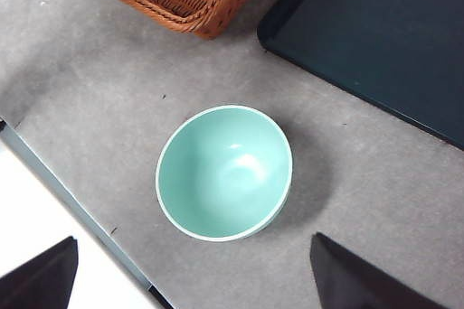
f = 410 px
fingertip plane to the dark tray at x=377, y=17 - 31 centimetres.
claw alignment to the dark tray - Right: 18 centimetres / up: 5 centimetres.
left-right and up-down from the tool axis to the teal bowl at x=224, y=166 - Right: 3 centimetres / down: 9 centimetres.
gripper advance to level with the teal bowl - 26 centimetres.
